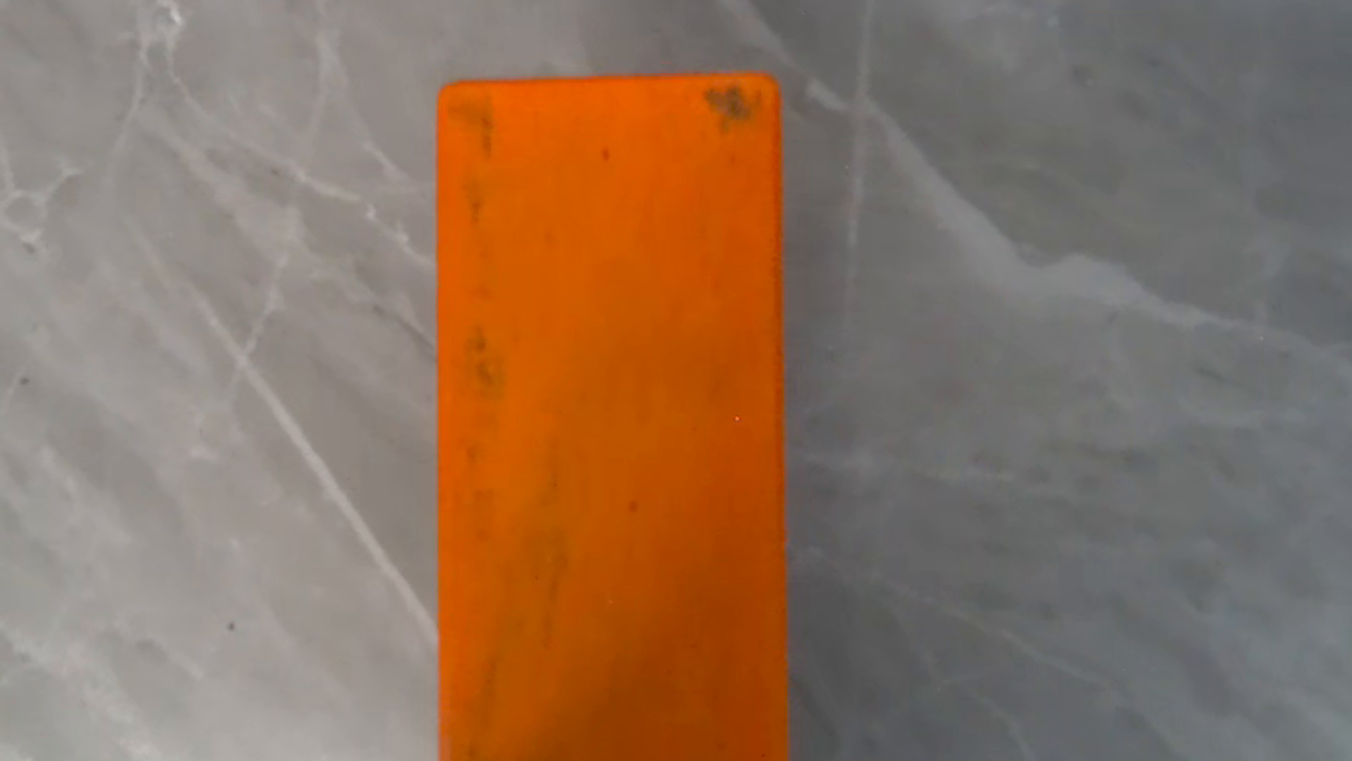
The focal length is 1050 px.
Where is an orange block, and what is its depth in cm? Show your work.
Position in the image: (613, 184)
Endpoints: (442, 658), (785, 657)
Apparent span = sqrt((785 - 442)**2 + (658 - 657)**2) = 343 px
Physical span ~ 2.8 cm
Depth = focal length * physical span / apparent span = 1050 * 2.8 / 343 = 8.6 cm
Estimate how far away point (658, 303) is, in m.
0.085
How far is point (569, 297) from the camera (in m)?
0.085
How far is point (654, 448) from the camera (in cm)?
8.5
